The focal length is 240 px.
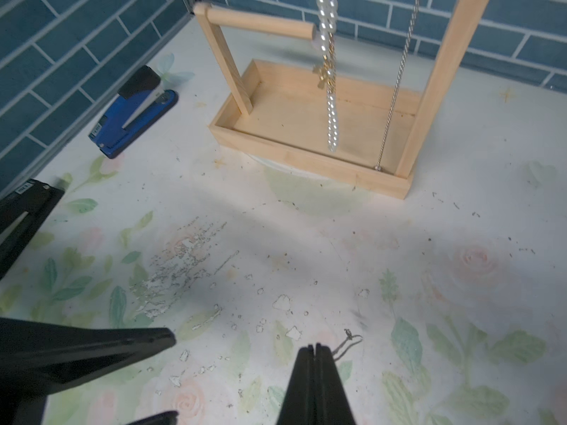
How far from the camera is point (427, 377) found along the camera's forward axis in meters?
0.23

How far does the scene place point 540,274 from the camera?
0.804ft

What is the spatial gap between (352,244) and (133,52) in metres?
0.65

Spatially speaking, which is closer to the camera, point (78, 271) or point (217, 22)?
point (217, 22)

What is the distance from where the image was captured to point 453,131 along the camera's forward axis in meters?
0.34

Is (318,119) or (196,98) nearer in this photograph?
(318,119)

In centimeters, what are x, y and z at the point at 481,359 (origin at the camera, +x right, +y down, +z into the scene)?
(21.0, 14.5, 22.6)

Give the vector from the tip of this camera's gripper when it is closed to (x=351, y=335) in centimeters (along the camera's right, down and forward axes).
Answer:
(6.7, 7.7, 16.8)

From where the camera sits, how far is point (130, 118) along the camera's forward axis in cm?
44.7

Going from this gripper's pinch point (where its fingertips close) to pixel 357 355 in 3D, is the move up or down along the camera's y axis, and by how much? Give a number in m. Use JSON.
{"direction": "down", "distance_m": 0.094}

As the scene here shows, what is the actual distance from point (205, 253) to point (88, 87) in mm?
477

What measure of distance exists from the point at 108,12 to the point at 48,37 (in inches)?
4.73

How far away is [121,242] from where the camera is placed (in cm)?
37.2

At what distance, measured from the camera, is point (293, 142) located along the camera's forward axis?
38.6 cm

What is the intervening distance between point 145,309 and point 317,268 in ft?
0.74

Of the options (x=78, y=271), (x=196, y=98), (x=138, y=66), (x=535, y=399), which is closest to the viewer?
(x=535, y=399)

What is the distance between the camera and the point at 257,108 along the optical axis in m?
0.43

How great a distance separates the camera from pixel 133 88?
42.8 centimetres

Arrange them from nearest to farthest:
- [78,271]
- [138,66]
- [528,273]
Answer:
[528,273]
[78,271]
[138,66]

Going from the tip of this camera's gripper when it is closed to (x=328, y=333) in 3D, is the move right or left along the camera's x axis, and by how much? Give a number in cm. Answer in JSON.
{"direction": "right", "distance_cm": 4.2}

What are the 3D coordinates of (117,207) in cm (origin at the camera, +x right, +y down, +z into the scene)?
(-25.4, -0.7, 40.1)

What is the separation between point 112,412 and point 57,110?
0.53 m

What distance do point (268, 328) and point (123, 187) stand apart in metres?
0.32

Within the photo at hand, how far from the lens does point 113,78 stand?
1.935ft

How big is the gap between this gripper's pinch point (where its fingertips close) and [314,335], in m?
0.20

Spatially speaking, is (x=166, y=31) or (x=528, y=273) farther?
(x=166, y=31)

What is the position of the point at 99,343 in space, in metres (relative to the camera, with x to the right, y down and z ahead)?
(-0.089, 0.060, 0.126)
